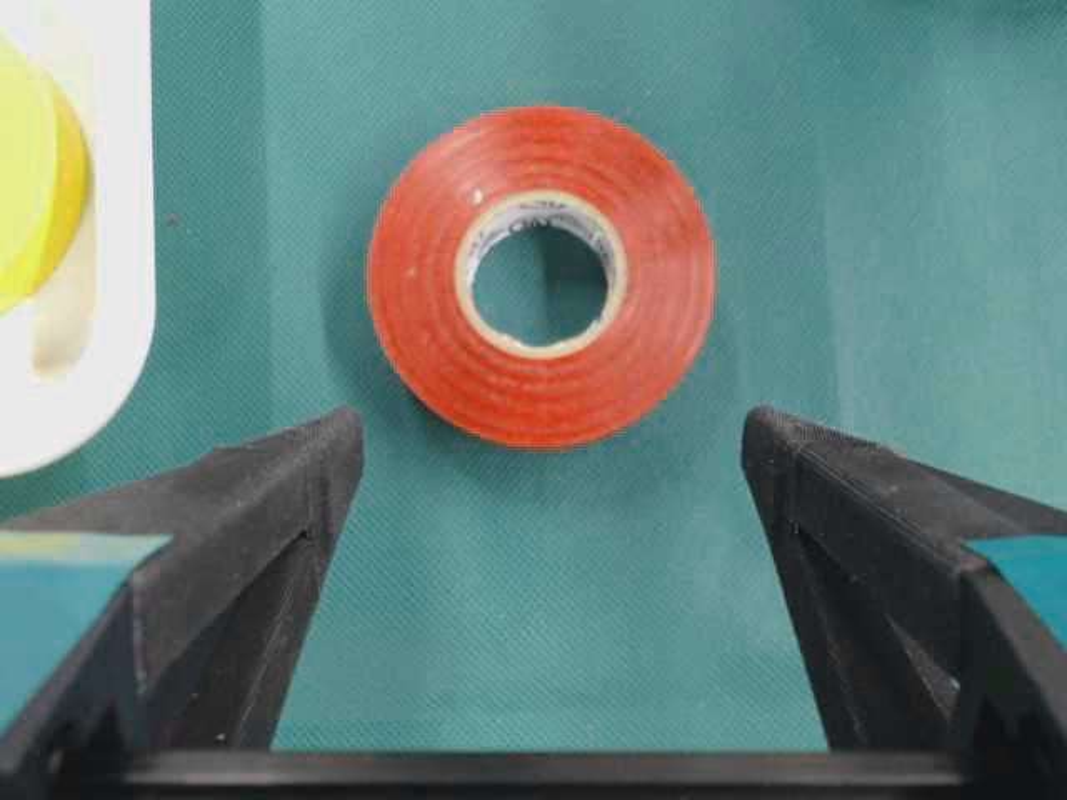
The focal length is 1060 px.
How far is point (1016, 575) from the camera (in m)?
0.09
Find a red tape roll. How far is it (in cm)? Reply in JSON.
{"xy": [512, 170], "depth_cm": 22.8}
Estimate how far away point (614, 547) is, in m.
0.23
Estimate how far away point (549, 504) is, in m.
0.24
